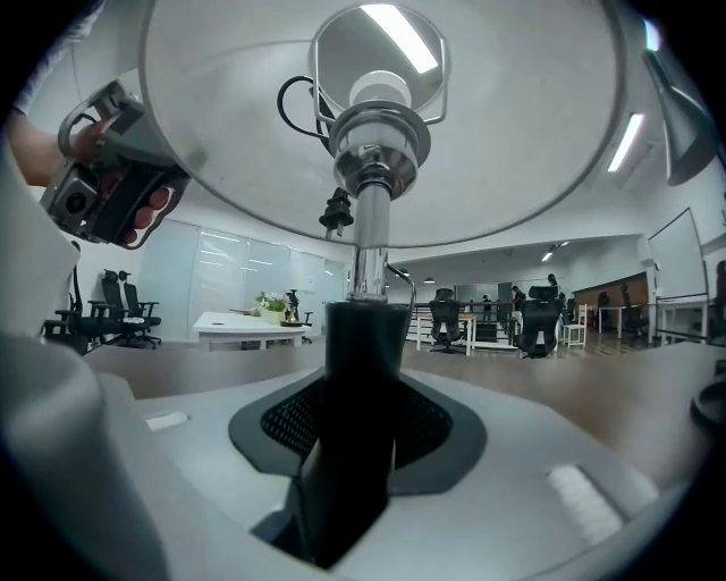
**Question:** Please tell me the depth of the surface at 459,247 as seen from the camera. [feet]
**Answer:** approximately 11.6 feet

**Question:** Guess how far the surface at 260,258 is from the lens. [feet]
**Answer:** approximately 11.7 feet

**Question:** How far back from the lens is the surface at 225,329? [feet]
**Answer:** approximately 2.0 feet

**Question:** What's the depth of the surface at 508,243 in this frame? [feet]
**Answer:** approximately 9.2 feet

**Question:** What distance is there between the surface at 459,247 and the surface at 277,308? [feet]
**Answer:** approximately 12.7 feet

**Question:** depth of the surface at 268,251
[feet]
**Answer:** approximately 12.2 feet

